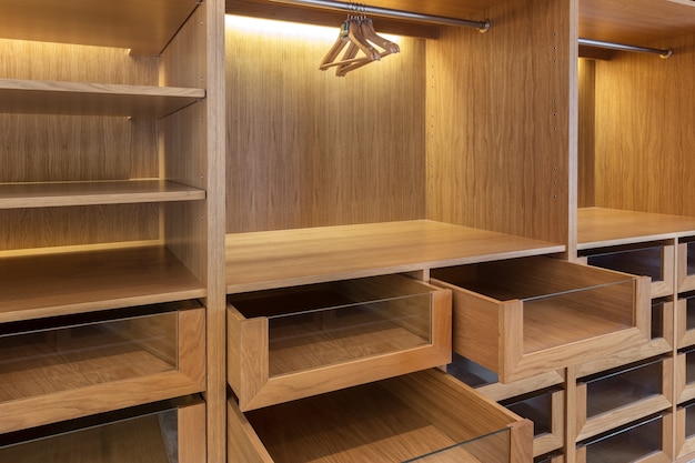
1. Give me the range from the camera to the wooden clothes hanger at (356, 43).
approximately 10.4 feet
2. Compute the depth of the chrome clothes rod at (626, 47) in camera coordinates.
approximately 12.5 feet
